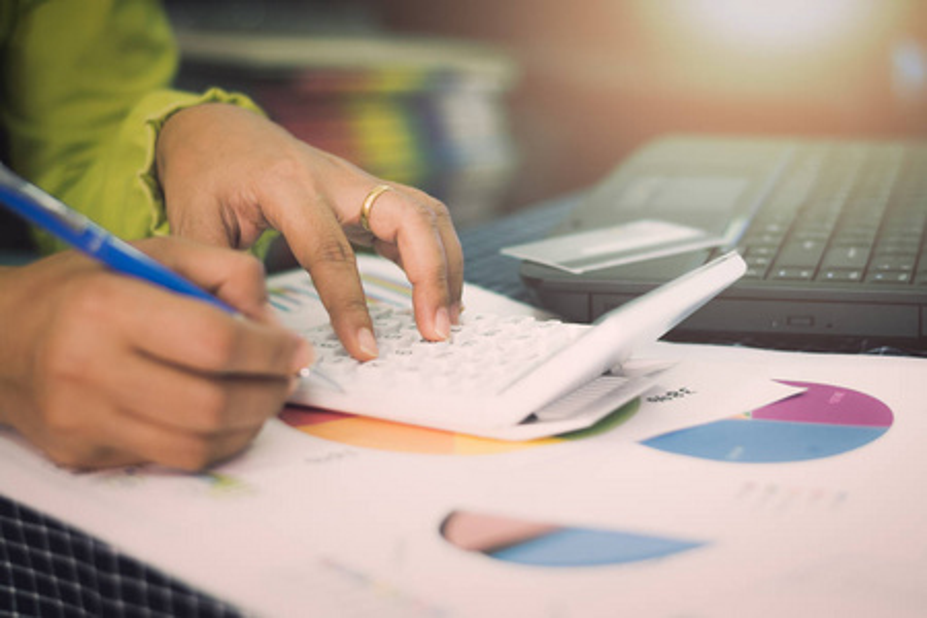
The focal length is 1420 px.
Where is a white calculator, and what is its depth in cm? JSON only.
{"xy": [503, 365], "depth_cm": 52.0}
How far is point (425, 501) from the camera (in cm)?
45.8
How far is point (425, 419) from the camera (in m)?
0.508
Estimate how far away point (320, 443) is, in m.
0.502
